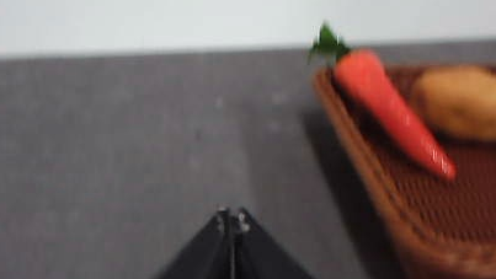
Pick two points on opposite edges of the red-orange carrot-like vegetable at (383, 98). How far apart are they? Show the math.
Physical size ≈ 17.0 cm
Endpoints: (319, 31), (456, 174)
Apparent size = √((456 − 319)² + (174 − 31)²) = 198 px
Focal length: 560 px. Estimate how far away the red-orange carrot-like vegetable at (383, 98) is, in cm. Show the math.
Distance = focal length × physical size ÷ apparent size = 560 × 17.0 ÷ 198 = 48.1 cm
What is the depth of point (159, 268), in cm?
34.7
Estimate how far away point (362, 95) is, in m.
0.463
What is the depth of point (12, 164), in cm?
46.2
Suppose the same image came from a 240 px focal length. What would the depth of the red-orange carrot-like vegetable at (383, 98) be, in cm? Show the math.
Distance = focal length × physical size ÷ apparent size = 240 × 17.0 ÷ 198 = 20.6 cm
